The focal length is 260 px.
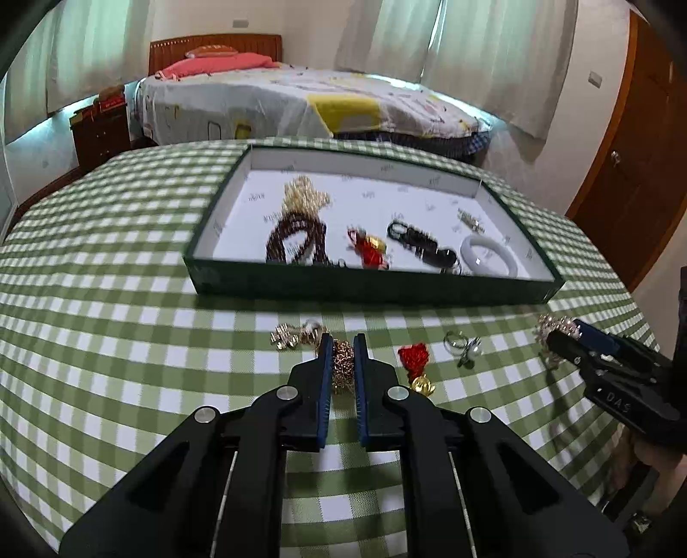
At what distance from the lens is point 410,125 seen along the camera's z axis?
70.7cm

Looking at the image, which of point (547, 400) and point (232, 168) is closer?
point (547, 400)

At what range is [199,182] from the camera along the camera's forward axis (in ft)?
0.896

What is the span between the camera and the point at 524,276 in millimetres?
247

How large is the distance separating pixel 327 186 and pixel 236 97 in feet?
1.675

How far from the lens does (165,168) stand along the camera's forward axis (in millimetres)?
291

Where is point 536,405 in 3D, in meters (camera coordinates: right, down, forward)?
(0.146, 0.097, 0.143)

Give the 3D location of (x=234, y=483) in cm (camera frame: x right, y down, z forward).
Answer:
(-2.3, 4.4, 4.0)

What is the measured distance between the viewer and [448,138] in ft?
3.116

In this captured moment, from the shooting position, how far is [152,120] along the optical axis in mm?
1041

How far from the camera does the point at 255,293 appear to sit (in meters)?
0.170

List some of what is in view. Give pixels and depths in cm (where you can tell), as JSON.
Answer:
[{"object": "checked tablecloth", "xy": [128, 343], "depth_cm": 12.8}, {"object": "gold chain", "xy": [342, 365]}]

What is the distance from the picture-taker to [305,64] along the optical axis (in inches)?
75.46

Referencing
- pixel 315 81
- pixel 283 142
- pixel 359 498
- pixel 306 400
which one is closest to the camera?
pixel 306 400

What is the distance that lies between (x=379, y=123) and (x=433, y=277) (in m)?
0.566

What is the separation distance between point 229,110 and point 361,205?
581 millimetres

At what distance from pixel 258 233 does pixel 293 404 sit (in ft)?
0.579

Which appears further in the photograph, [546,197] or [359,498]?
[546,197]
